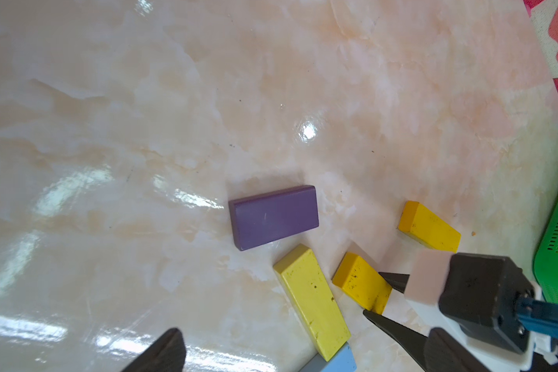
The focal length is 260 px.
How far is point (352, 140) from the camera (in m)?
0.221
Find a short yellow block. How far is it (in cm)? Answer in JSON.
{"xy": [357, 278], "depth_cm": 22.1}
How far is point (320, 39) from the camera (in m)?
0.197
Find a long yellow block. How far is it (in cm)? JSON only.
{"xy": [297, 269], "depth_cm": 18.8}
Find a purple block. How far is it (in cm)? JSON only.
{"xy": [274, 215], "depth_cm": 17.3}
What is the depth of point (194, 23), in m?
0.151
